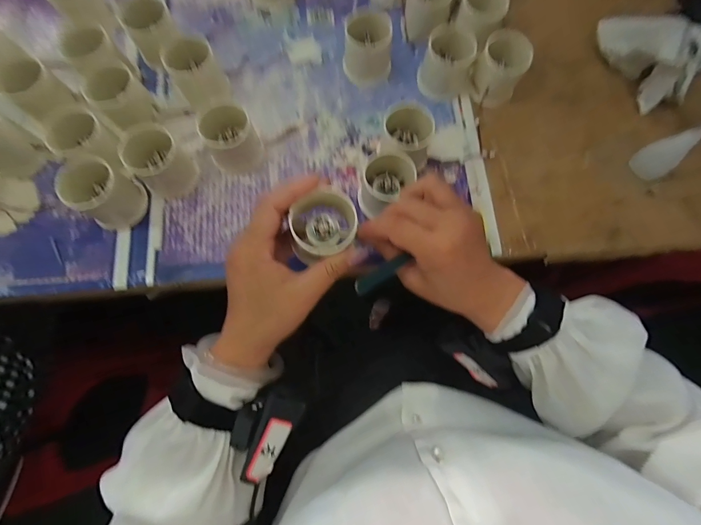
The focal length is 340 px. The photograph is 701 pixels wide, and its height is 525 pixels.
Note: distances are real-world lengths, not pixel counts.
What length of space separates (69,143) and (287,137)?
0.21 metres

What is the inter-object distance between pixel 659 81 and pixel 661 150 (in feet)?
0.32

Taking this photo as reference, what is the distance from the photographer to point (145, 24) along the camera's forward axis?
1.191ft

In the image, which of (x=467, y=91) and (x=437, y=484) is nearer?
(x=437, y=484)

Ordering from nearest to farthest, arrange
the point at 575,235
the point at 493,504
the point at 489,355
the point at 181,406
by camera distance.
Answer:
the point at 493,504
the point at 181,406
the point at 489,355
the point at 575,235

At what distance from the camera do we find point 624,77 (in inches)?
15.92

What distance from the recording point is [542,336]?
27.7cm

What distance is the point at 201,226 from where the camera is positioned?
35.9cm

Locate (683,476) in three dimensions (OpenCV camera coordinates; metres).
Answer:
(0.225, 0.145, 0.227)

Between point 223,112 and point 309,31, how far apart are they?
17.3 cm

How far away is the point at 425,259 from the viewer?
255 millimetres

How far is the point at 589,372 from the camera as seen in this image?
0.27 m

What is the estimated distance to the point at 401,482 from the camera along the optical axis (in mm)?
232

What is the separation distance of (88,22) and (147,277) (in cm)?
29.1

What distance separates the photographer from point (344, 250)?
25.7cm

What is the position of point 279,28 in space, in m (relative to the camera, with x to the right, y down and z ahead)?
(-0.086, -0.286, 0.412)

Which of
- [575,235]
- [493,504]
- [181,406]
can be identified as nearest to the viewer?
[493,504]

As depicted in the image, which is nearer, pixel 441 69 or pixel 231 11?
pixel 441 69

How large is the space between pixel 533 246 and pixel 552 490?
0.23 metres

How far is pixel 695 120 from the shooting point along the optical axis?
0.39m

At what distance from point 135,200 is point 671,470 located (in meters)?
0.51

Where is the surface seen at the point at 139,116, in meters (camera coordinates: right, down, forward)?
(-0.222, -0.155, 0.360)

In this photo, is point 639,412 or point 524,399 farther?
point 524,399
